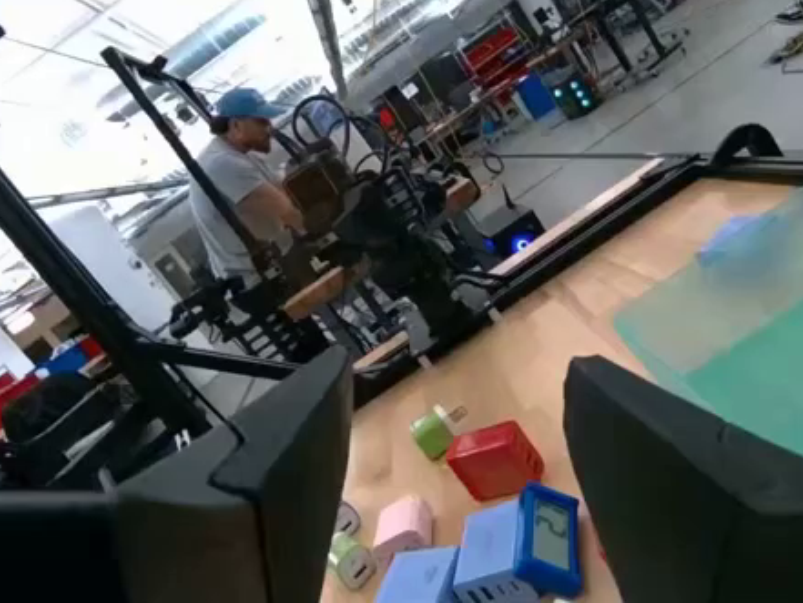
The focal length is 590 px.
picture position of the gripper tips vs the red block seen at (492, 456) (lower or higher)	higher
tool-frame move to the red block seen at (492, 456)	4.9cm right, 21.6cm down, 25.1cm forward
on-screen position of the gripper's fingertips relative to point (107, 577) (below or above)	above
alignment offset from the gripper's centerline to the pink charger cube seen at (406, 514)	1.2cm left, 27.1cm down
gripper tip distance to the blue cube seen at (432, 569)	31.1cm
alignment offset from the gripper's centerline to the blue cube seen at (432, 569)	0.5cm right, 25.1cm down
